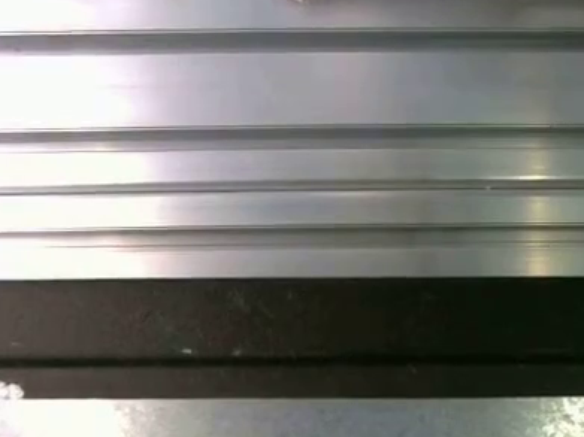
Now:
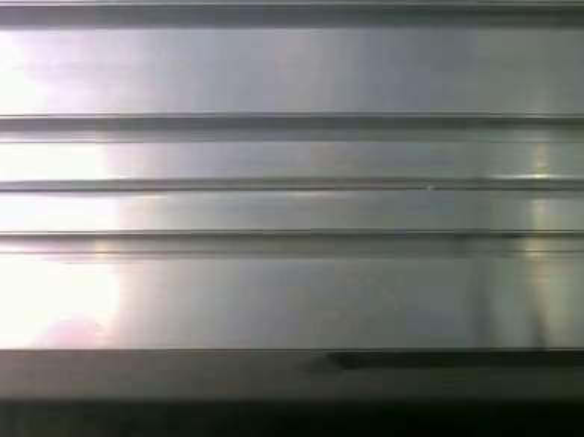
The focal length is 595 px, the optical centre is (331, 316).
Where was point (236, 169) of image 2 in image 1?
[316, 174]
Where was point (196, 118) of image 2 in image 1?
[281, 130]
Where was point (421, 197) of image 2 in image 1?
[476, 198]
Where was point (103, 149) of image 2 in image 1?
[200, 157]
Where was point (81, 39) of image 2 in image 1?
[182, 62]
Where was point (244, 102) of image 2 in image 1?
[323, 116]
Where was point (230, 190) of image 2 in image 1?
[311, 192]
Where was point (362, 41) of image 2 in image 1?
[425, 62]
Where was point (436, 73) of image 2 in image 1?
[489, 91]
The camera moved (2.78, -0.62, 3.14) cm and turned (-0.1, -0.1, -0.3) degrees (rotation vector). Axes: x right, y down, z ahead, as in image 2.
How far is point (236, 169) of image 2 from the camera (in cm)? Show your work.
Same point in image 1: (316, 174)
Lens distortion: small
Without the rotation = (316, 174) rotated by (0.1, 0.1, 0.3) degrees = (318, 173)
Shift in x = 318 - 236 = 82 px
Pixels from centre = 318 - 331 = -13 px
Depth = (focal length * move right - pixels from centre * move ahead) / shift = (595 * 2.78 - (-13) * 3.14) / 82 = (1654.1 - (-40.82)) / 82 = 1694.92 / 82 = 20.7 cm
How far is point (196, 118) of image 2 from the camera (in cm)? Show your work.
Same point in image 1: (281, 130)
Lens distortion: small
Without the rotation = (281, 130) rotated by (0.1, 0.1, 0.3) degrees = (283, 129)
Shift in x = 283 - 196 = 87 px
Pixels from centre = 283 - 331 = -48 px
Depth = (focal length * move right - pixels from centre * move ahead) / shift = (595 * 2.78 - (-48) * 3.14) / 87 = (1654.1 - (-150.72)) / 87 = 1804.82 / 87 = 20.7 cm
